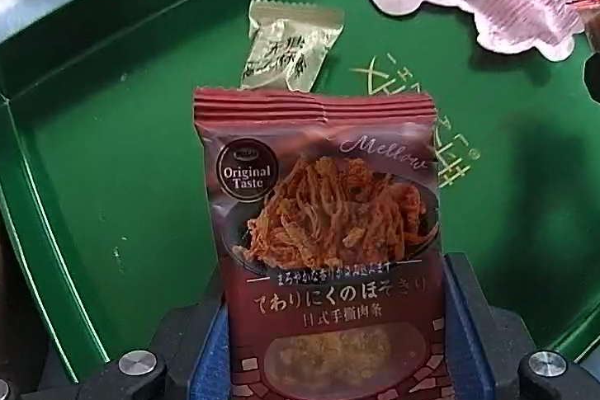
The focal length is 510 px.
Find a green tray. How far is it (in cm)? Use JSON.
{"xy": [31, 174], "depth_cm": 18.3}
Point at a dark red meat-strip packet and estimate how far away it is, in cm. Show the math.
Position in the image: (328, 240)
Opposite edges: (223, 285), (442, 264)
Span in the image = √((442 − 223)² + (285 − 264)²) = 220 px
Real span ≈ 4.8 cm
Distance from the camera = focal length × real span ÷ span in the image = 510 × 4.8 ÷ 220 = 11.1 cm
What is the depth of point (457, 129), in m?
0.200
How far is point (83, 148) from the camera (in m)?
0.190
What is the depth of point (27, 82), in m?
0.198
